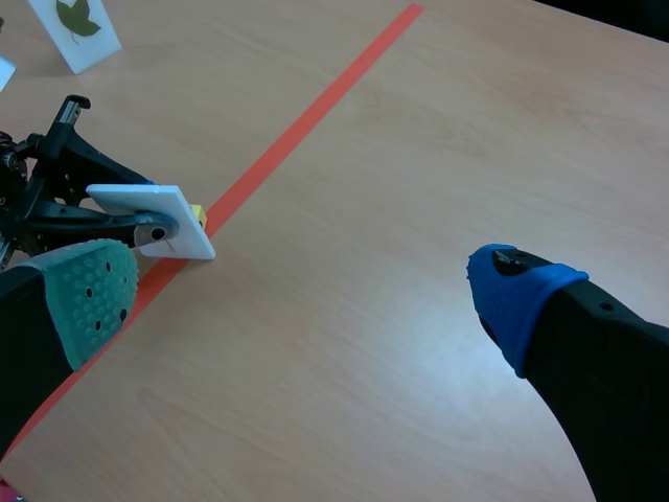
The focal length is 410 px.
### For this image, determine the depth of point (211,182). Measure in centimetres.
36.7 cm

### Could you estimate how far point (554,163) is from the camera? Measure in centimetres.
39.3 cm

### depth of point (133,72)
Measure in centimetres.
44.0 cm

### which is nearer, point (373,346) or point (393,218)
Point (373,346)

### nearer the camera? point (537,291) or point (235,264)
Point (537,291)

